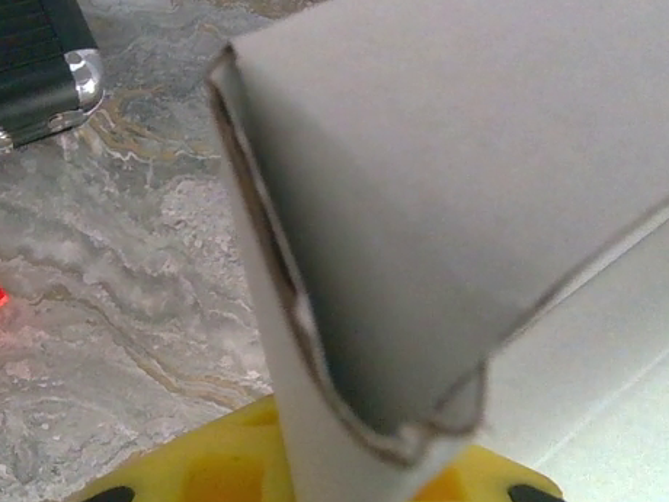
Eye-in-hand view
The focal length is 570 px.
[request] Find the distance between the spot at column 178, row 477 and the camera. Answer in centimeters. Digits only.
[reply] 6.7
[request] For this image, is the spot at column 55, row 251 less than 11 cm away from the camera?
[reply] no
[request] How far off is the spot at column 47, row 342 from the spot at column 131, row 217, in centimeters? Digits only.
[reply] 6.4
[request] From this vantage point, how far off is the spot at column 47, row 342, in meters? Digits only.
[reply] 0.239
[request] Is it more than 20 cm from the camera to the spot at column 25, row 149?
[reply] yes
